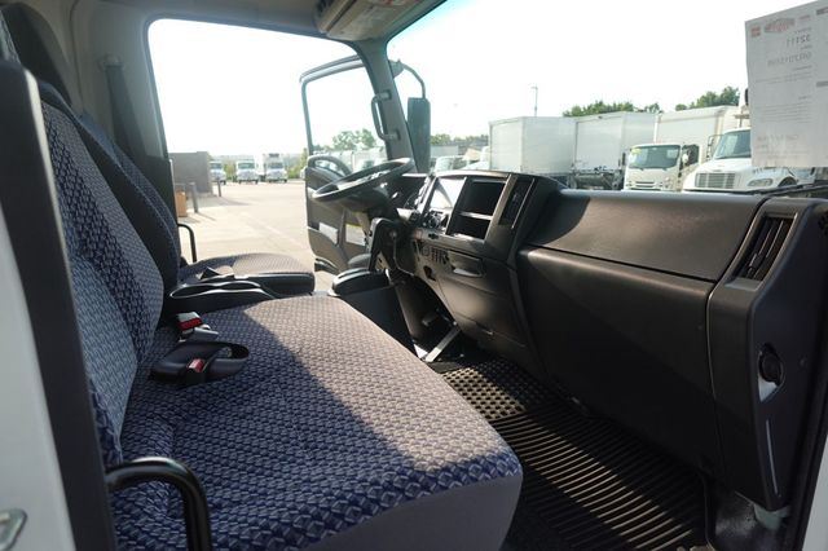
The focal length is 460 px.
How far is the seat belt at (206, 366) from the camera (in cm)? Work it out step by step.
Opposite edges: (150, 371), (250, 353)
Actual span ≈ 21.5 cm
Apparent span = √((250 − 150)² + (371 − 353)²) = 102 px
Depth = focal length × actual span / apparent span = 460 × 21.5 / 102 = 97.0 cm
